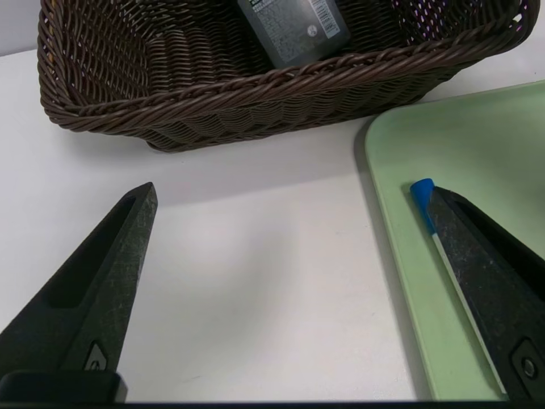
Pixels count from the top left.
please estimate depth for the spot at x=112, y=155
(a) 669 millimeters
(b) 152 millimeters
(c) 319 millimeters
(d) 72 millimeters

c

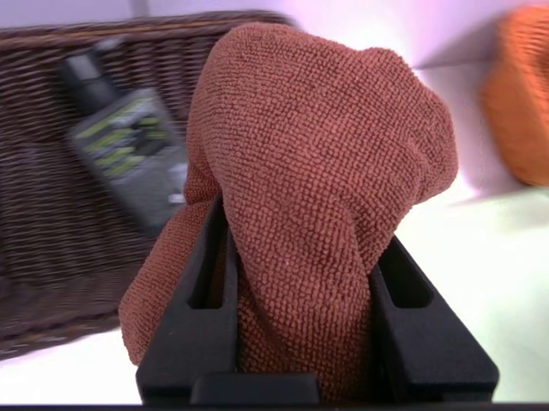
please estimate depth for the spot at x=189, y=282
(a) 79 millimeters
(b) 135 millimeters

a

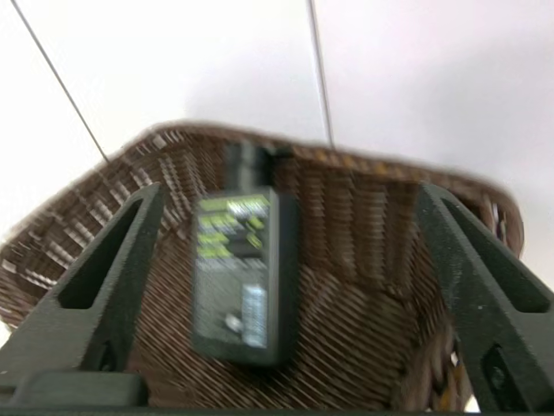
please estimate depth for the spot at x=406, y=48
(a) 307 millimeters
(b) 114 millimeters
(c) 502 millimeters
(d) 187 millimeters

d

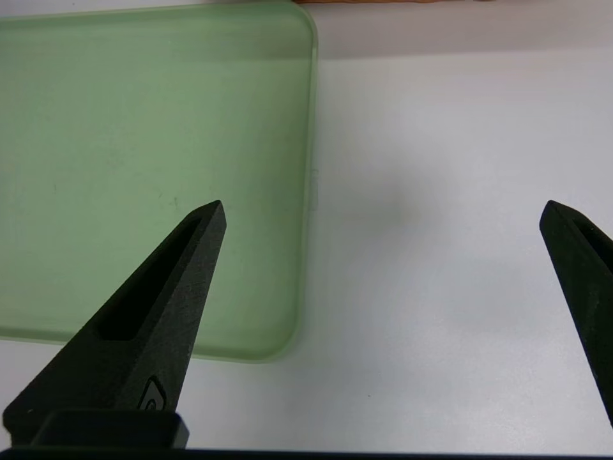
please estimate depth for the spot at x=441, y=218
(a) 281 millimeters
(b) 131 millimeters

a

